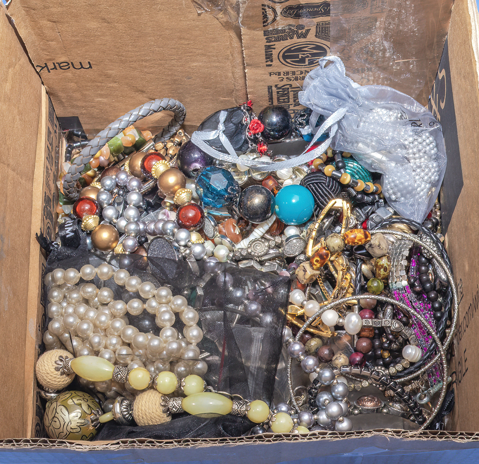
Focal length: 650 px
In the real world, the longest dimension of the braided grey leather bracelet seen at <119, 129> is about 9.1 centimeters.
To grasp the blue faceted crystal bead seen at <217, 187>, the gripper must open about 2.5 centimeters.
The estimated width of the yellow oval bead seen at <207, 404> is 1.3 centimeters.
